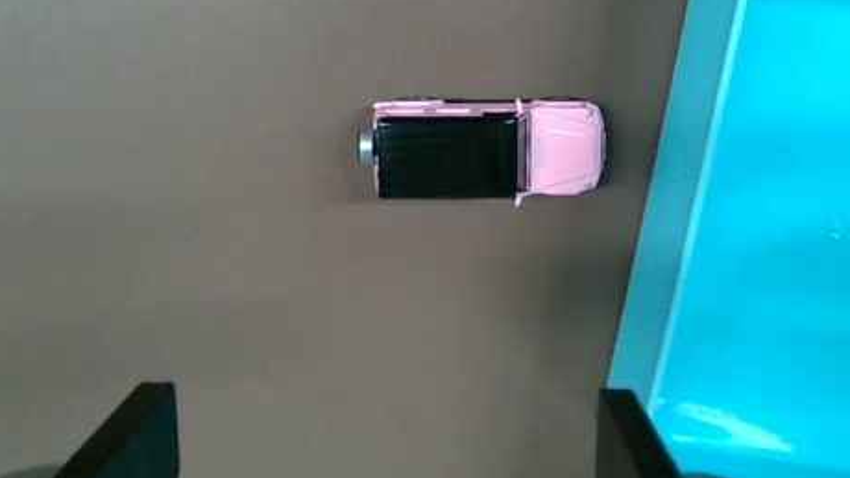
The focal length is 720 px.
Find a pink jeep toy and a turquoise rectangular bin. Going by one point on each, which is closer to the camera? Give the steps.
Pink jeep toy: at (516, 148), depth: about 36.5 cm
Turquoise rectangular bin: at (825, 336), depth: about 42.0 cm
Compare the depths: 36.5 < 42.0
Answer: pink jeep toy
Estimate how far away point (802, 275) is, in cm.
41.4
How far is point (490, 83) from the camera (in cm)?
40.3
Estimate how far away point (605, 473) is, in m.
0.138
